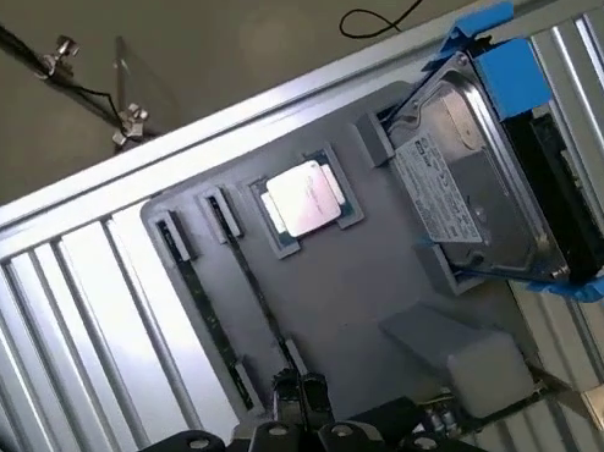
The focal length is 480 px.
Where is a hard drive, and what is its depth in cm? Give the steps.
Position in the image: (488, 182)
Opposite edges: (435, 71), (544, 282)
Span in pixels = √((544 − 435)² + (282 − 71)²) = 237 px
Actual span ≈ 10.1 cm
Distance = focal length × actual span / span in pixels = 480 × 10.1 / 237 = 20.5 cm
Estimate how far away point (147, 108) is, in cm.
115.0
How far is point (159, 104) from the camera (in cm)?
114.8
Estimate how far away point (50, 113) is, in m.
1.155
